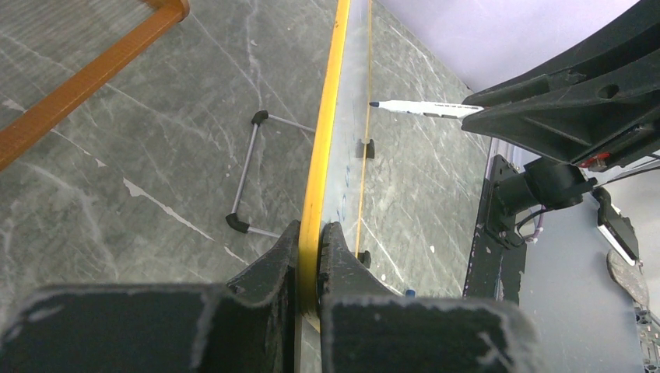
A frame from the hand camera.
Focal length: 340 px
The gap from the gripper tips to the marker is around 13 centimeters.
